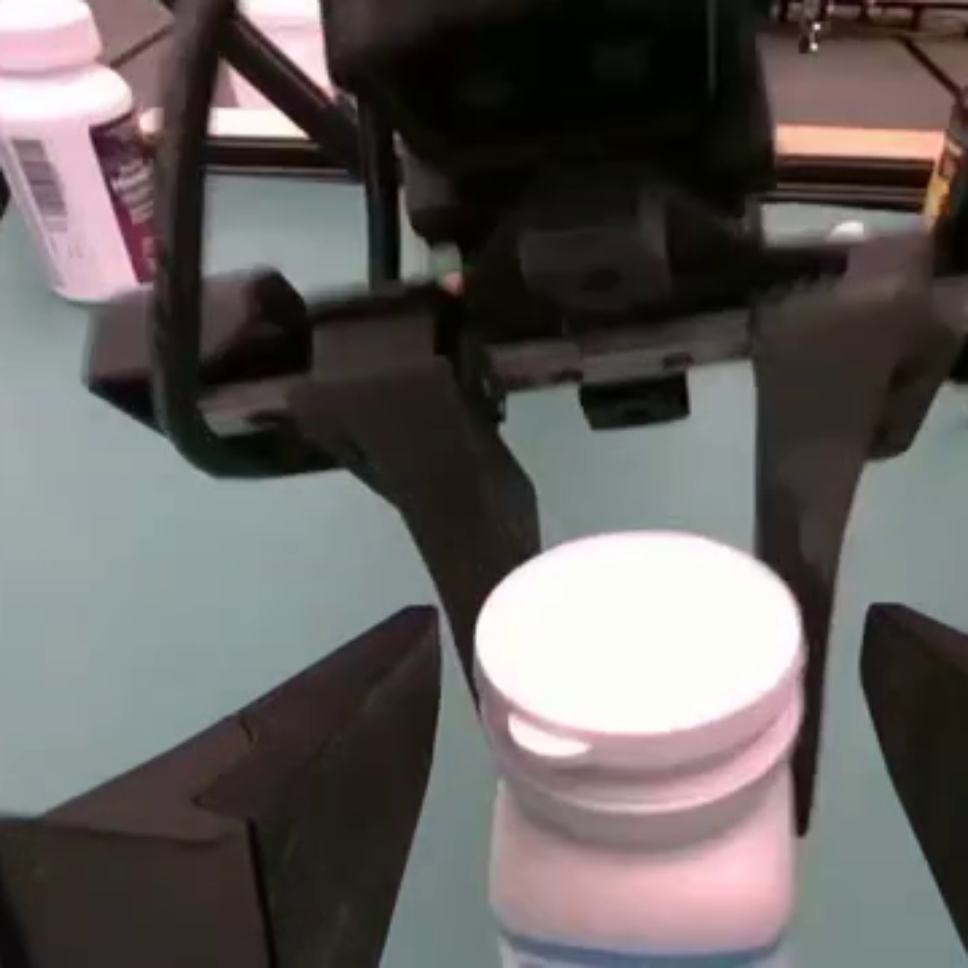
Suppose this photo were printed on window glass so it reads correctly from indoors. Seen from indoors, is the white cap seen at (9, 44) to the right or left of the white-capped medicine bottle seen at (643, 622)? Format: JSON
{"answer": "left"}
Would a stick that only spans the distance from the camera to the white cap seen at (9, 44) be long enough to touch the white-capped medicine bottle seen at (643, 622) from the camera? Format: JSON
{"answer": "yes"}
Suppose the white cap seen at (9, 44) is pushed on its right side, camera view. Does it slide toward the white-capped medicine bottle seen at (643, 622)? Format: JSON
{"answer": "no"}
